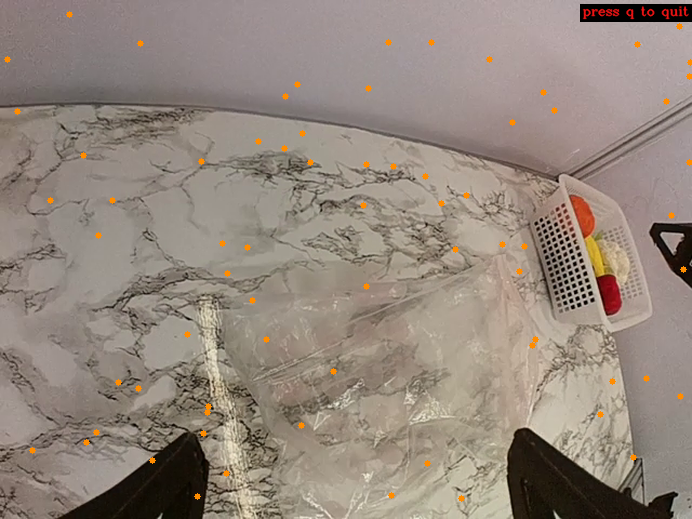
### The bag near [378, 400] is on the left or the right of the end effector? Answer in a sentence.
It's right for the bag near [378, 400].

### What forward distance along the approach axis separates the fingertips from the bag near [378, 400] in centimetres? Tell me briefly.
19.1 centimetres more.

